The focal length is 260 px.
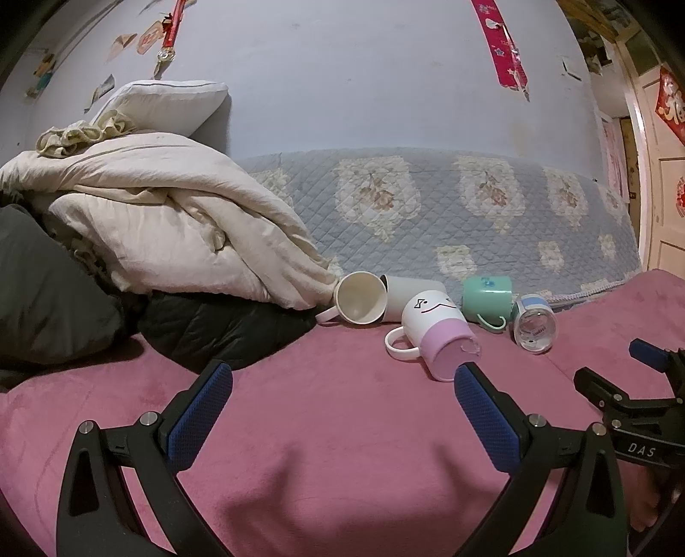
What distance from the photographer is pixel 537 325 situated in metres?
0.326

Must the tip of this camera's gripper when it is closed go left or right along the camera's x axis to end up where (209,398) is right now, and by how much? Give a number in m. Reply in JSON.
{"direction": "left", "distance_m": 0.050}

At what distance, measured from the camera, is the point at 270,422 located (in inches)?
7.95

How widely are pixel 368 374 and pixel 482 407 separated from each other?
210 millimetres

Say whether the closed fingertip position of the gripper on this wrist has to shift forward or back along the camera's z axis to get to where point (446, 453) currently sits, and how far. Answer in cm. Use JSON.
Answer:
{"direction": "forward", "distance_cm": 3.0}

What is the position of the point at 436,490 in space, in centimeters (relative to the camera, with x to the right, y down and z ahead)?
(6.4, 13.6, 12.8)

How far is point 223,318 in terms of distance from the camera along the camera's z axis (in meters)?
0.291

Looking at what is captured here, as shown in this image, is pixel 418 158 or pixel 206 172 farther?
pixel 418 158

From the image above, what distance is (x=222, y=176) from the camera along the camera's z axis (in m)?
0.313

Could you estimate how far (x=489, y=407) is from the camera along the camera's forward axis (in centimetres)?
7.3

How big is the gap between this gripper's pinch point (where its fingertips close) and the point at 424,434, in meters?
0.125

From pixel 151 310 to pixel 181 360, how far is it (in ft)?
0.236

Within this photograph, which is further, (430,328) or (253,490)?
(430,328)

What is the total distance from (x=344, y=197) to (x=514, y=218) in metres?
0.420

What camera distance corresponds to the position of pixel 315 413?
217 mm

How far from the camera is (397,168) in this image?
551 mm

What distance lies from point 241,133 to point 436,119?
21.32 inches

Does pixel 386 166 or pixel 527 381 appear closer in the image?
pixel 527 381

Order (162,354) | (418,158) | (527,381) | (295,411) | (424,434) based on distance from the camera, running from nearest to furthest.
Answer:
(424,434), (295,411), (527,381), (162,354), (418,158)

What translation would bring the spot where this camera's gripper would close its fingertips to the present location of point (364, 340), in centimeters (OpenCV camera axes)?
(3.3, 4.2, 23.3)

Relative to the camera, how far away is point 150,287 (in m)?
0.252

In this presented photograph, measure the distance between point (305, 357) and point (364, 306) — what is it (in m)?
0.140

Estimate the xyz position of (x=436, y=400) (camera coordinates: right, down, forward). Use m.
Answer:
(0.094, 0.112, 0.229)

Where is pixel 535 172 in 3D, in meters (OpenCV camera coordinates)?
(0.529, -0.308, 0.520)

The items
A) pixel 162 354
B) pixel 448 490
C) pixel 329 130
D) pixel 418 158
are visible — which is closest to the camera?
pixel 448 490

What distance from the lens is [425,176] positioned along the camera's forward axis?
0.547 metres

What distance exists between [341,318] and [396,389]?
18.6 cm
